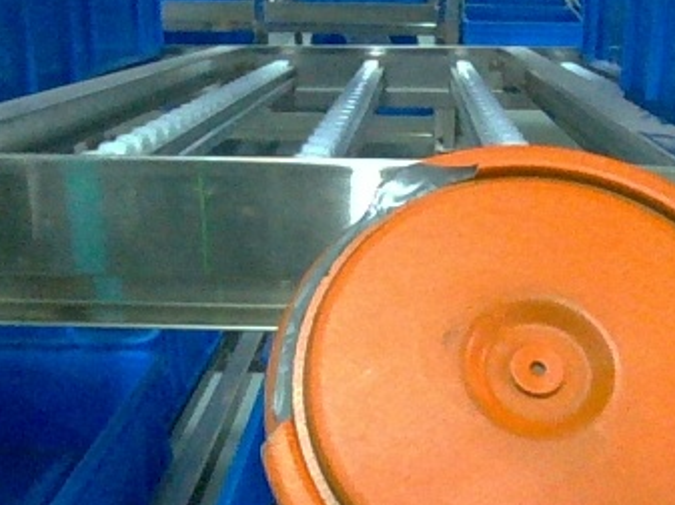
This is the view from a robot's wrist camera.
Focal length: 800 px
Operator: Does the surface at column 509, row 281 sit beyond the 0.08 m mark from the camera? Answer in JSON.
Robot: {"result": false}
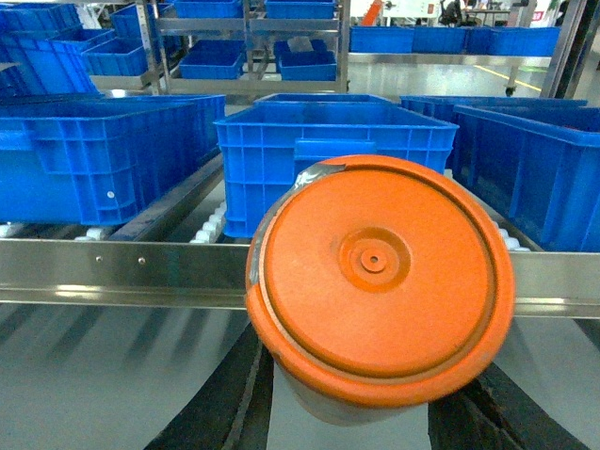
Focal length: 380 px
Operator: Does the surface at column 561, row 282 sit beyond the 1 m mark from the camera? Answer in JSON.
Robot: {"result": false}
